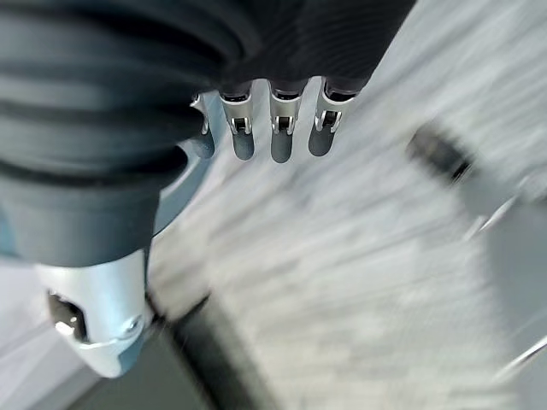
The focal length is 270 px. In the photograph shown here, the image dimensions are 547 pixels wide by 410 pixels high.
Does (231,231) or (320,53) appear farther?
(231,231)

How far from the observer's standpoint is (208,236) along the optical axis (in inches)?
39.16

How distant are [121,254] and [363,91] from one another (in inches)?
24.54

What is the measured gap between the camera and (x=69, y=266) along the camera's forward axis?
62 millimetres

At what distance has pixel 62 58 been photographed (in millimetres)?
39

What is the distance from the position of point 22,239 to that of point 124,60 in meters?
0.043

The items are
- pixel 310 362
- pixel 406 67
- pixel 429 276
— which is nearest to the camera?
pixel 406 67

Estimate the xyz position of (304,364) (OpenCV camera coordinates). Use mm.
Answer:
(158, 511, 940)

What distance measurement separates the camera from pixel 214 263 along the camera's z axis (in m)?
1.027

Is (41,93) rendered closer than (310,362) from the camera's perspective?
Yes

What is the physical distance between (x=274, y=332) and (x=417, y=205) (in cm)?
65.1

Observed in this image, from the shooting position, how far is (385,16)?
6.7cm

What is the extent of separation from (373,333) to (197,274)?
0.682m

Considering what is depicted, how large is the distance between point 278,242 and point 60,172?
0.791 meters

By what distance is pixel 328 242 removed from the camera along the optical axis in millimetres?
735

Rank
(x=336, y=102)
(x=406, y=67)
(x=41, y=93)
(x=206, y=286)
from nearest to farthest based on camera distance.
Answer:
1. (x=41, y=93)
2. (x=336, y=102)
3. (x=406, y=67)
4. (x=206, y=286)

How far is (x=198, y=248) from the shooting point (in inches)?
41.38

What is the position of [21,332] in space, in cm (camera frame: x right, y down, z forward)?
(-83.9, 40.7, 94.7)

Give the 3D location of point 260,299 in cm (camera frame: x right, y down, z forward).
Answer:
(0.3, 29.0, 95.5)

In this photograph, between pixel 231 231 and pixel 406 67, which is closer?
pixel 406 67

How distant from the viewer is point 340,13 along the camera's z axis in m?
0.063

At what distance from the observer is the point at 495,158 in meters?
0.491

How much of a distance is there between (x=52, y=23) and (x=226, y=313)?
1140 mm
